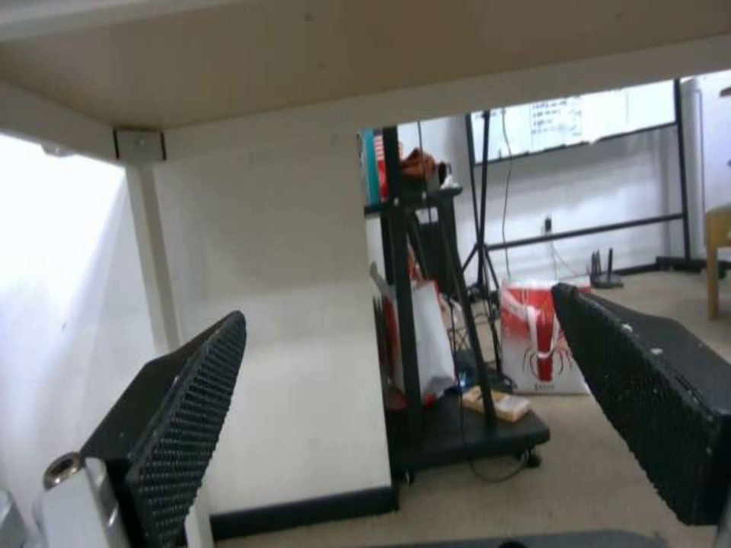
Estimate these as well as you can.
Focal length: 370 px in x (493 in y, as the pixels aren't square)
the point at (636, 524) depth from viewpoint: 75.2 centimetres
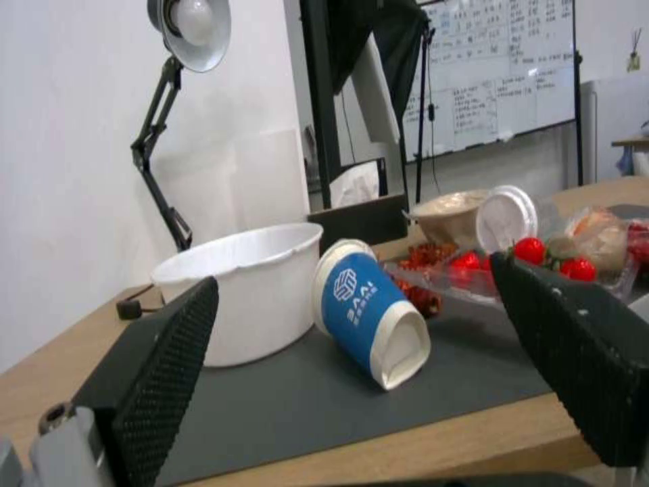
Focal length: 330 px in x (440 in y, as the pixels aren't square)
the point at (456, 241) depth from viewpoint: 53.8 centimetres
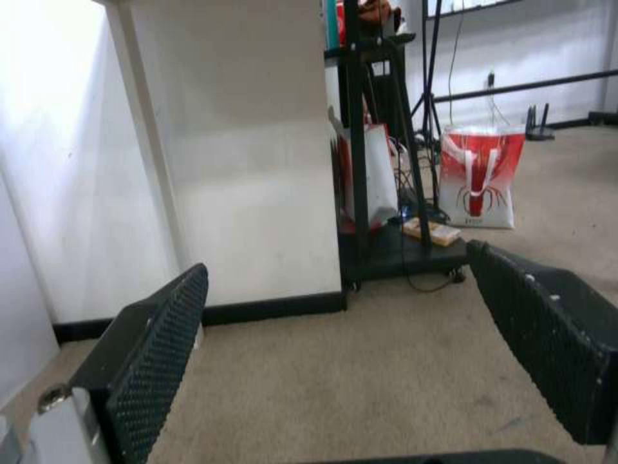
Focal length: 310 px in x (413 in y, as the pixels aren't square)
the point at (469, 129) depth from viewpoint: 127.0 centimetres
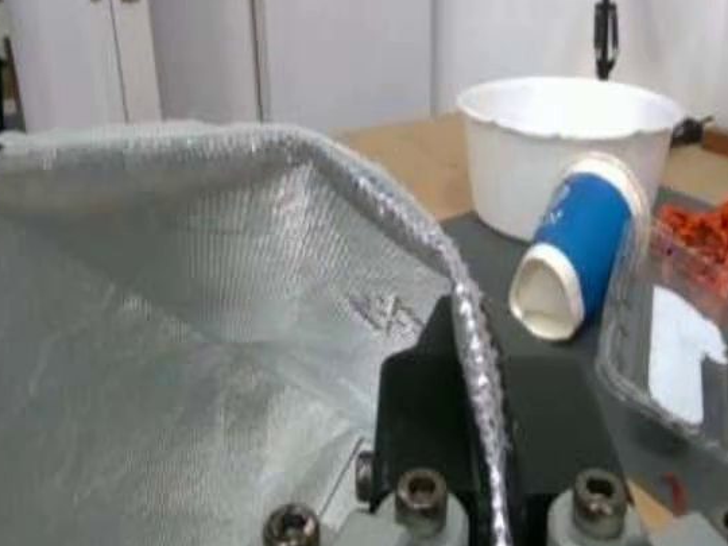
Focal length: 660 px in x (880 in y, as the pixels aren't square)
the point at (317, 375) depth from viewpoint: 19.4 centimetres
